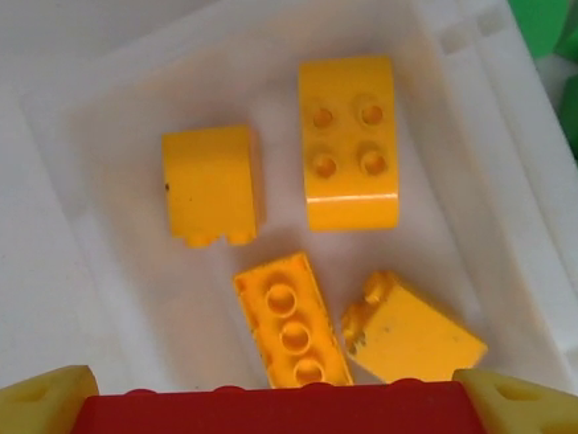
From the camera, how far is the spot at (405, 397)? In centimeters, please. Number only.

7.9

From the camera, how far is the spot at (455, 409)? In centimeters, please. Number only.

7.5

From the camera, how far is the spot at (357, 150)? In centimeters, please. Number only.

17.3

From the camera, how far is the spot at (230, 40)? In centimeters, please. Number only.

14.1

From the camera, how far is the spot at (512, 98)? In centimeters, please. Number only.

13.4

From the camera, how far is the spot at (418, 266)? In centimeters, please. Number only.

21.3

